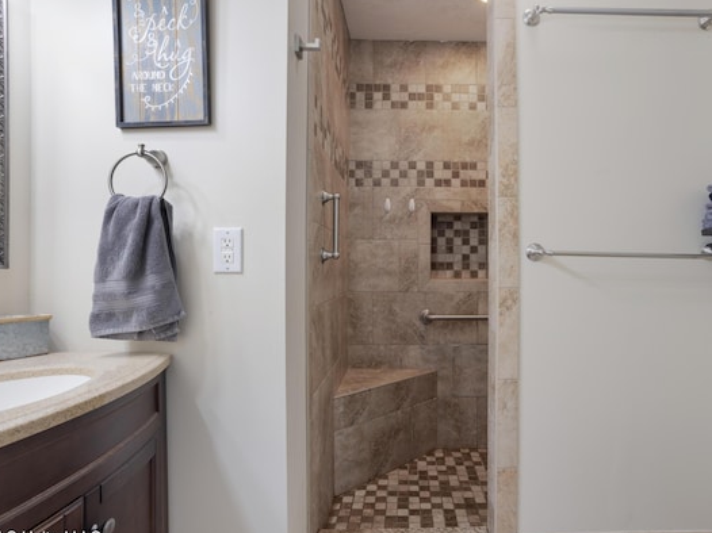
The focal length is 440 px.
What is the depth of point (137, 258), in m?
1.17
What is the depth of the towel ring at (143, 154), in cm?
125.8
